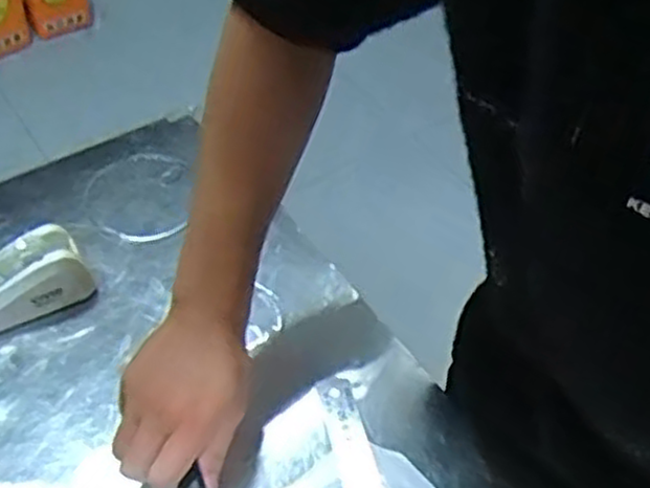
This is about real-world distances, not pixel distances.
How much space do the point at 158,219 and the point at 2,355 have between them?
0.646 ft

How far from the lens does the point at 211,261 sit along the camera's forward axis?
56.3 centimetres

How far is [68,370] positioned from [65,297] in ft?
0.219

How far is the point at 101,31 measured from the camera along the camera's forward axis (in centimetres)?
246.5

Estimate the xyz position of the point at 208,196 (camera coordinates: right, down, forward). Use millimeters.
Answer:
(-81, -33, 557)

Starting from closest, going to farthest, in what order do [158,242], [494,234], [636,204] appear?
[636,204] → [494,234] → [158,242]

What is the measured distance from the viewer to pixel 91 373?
0.656 metres

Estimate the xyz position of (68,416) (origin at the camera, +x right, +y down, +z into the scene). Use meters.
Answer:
(-0.207, 0.139, 0.641)

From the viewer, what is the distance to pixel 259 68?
539 mm

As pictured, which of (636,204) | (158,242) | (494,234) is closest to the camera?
(636,204)

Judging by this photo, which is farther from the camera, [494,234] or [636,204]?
[494,234]

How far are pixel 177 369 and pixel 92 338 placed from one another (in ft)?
0.498

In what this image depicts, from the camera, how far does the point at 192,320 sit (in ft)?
1.871

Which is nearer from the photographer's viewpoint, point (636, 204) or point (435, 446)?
point (636, 204)

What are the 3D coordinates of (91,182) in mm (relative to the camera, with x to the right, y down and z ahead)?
(-232, -61, 791)

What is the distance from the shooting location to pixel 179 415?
1.814 ft

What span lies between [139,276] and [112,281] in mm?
24

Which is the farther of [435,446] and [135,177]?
[135,177]

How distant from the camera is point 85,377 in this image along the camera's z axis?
65.2 cm

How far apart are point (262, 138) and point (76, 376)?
0.853 ft

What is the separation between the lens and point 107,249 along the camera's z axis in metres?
0.748

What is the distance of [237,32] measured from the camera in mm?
529

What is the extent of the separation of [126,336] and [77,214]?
0.503 feet
